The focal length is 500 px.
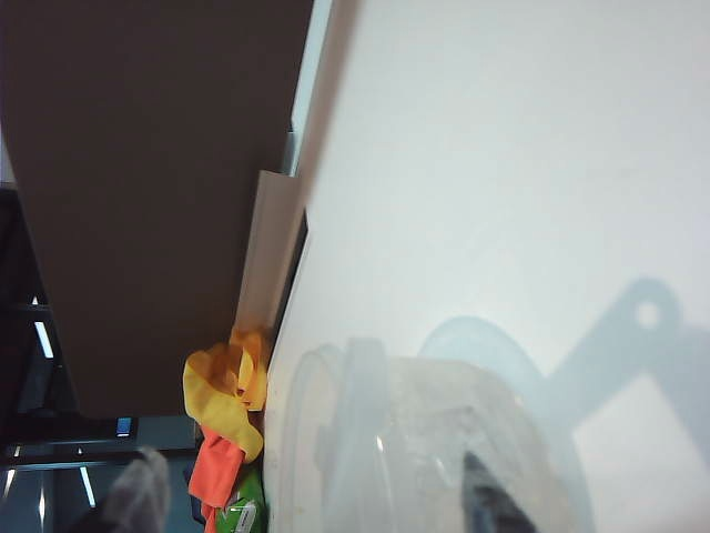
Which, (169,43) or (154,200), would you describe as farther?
(154,200)

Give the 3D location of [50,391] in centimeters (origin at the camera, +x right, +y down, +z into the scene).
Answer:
(-291.9, 118.7, 475.9)

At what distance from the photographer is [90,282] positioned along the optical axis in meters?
0.78

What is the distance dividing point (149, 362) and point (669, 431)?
3.196 ft

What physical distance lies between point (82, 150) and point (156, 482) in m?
0.62

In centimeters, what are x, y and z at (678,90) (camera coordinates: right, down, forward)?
(8.9, -4.9, 14.1)

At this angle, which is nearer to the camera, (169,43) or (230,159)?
(169,43)

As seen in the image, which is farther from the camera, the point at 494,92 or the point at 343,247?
the point at 343,247

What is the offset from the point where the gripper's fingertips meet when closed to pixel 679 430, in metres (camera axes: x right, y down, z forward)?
(0.094, 0.007, 0.040)

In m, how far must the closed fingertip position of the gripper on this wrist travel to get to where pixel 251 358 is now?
0.78

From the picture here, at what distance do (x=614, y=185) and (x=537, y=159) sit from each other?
0.138 ft

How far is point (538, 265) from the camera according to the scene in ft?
0.64

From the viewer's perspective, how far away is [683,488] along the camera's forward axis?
0.13m

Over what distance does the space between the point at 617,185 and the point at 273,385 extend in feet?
2.26

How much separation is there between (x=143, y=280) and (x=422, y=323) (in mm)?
629

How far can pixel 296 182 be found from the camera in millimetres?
645

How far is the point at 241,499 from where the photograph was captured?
75.0 centimetres

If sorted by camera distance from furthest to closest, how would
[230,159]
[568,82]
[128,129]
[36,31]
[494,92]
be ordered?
[230,159], [128,129], [36,31], [494,92], [568,82]

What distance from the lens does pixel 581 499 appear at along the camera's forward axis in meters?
0.17

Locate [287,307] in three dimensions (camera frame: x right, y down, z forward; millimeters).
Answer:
(-100, 57, 683)

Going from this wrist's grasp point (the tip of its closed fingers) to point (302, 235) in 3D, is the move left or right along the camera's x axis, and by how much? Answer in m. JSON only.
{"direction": "left", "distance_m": 0.066}

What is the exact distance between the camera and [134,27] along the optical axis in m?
0.51

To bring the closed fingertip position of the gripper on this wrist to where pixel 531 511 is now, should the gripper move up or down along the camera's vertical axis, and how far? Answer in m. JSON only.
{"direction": "down", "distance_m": 0.048}

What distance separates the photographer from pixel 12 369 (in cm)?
455.1

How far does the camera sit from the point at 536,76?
0.20 metres

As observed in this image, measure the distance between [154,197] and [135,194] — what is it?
0.075 feet

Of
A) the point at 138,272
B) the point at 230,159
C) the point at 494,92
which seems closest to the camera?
the point at 494,92
